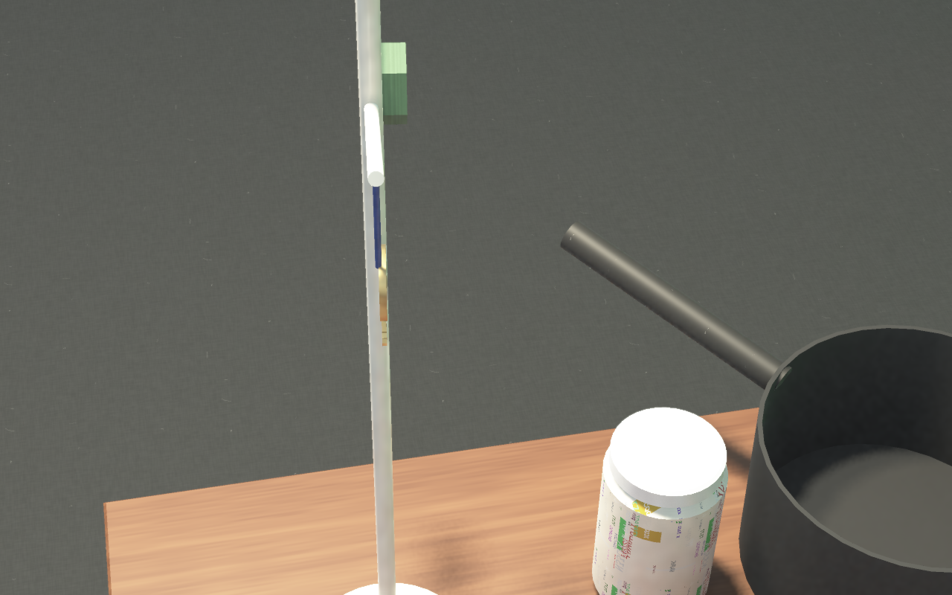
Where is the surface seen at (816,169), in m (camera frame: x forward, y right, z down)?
(2.516, 0.512, -0.192)

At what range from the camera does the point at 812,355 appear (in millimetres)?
1086

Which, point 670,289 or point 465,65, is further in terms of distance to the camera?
point 465,65

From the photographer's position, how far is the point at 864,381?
112.4 cm

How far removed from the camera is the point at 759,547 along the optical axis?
104.8 centimetres

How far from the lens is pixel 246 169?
98.19 inches

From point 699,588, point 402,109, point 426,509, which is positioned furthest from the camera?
point 426,509

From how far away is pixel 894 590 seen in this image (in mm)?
970

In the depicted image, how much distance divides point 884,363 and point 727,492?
137 mm

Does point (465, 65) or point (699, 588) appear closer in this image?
point (699, 588)

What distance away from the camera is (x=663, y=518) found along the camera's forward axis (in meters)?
0.982

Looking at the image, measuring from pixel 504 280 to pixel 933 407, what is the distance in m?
1.233

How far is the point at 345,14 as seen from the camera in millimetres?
2789

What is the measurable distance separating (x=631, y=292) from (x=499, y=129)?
4.912 ft

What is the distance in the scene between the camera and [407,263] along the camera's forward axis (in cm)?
235.1

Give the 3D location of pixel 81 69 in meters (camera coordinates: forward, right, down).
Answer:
(2.666, -0.629, -0.363)

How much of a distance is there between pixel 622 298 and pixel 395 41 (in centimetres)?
68.7
